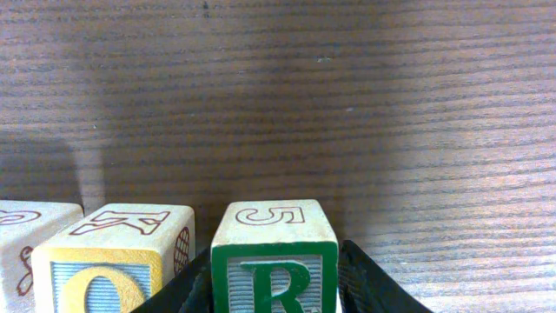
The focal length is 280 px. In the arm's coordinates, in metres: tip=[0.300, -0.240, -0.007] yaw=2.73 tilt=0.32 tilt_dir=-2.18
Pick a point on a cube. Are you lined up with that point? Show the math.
Cube: pixel (274, 243)
Where the gripper would land: (277, 256)
Error right in the picture ≈ -0.002 m
Error up in the picture ≈ 0.018 m
Picture right, in the arm's axes = (cos(yaw), sin(yaw)) = (cos(2.73), sin(2.73)) = (-0.916, 0.400)
Picture up, in the arm's axes = (-sin(yaw), cos(yaw)) = (-0.400, -0.916)
Move = error right × picture right + error up × picture up = -0.002 × (-0.916, 0.400) + 0.018 × (-0.400, -0.916) = (-0.005, -0.017) m
New position = tip + move = (0.300, -0.240) + (-0.005, -0.017) = (0.295, -0.257) m
Length of the move = √((-0.005)² + (-0.017)²) = 0.018 m
Lined up (within 0.02 m)? 0.018 < 0.02, so yes
